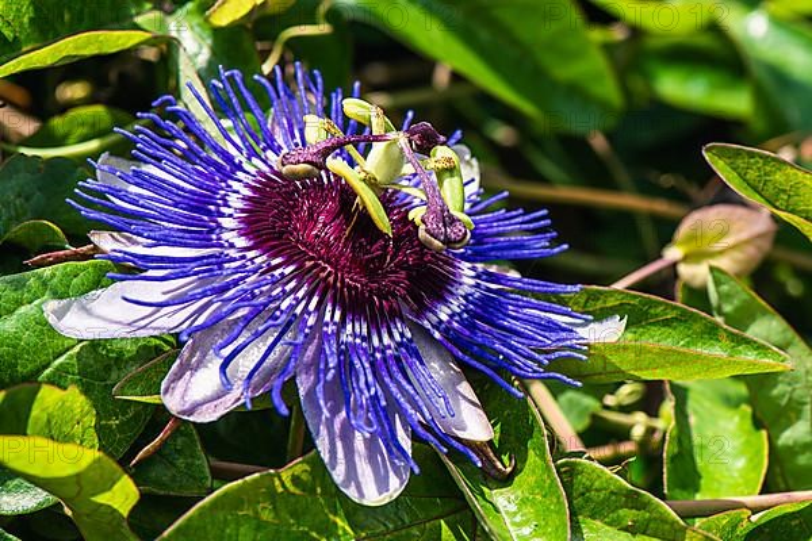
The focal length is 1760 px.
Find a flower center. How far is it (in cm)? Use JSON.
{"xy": [343, 241], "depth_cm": 25.3}
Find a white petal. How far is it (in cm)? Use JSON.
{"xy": [123, 311], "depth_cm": 23.1}
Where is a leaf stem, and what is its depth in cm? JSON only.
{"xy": [554, 415], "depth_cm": 27.1}
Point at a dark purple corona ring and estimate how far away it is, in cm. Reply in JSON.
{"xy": [313, 283], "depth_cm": 24.6}
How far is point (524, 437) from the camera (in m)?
0.233
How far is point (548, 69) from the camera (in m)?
0.342
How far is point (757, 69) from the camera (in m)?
0.363
